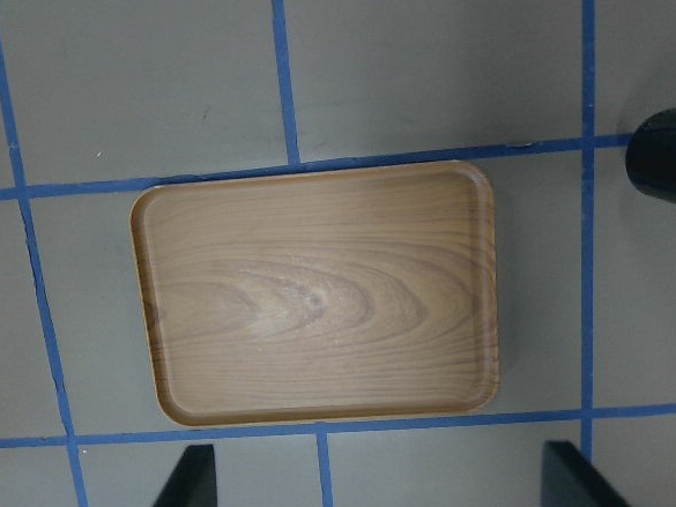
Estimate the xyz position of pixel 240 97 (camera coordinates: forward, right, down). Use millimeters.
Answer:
(444, -80, -129)

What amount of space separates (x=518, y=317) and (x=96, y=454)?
1.370 ft

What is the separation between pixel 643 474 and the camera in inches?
19.31

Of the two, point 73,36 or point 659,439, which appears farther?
point 659,439

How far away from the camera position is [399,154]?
0.447m

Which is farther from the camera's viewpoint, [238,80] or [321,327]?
[321,327]

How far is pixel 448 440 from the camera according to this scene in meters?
0.493

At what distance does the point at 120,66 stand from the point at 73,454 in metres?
0.365

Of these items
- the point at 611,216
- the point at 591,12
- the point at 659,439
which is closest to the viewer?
the point at 591,12

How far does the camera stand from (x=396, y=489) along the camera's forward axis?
1.657 feet

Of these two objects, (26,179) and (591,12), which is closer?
(591,12)

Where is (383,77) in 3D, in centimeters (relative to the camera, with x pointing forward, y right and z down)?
(43.6, 3.7, -14.3)

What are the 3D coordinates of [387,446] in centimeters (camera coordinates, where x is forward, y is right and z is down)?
(49.7, 4.6, 18.0)

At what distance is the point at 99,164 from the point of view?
46.0cm

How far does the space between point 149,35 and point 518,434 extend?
473 mm

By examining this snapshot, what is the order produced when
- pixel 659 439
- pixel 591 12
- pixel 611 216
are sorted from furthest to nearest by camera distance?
pixel 659 439 > pixel 611 216 > pixel 591 12

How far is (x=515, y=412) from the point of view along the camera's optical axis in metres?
0.485

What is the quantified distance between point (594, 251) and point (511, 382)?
0.136m

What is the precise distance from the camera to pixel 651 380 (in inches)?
18.64

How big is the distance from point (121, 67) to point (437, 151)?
0.888 ft

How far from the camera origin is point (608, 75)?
0.428 metres

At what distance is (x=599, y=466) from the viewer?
1.612ft

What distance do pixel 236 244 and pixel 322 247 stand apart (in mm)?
76
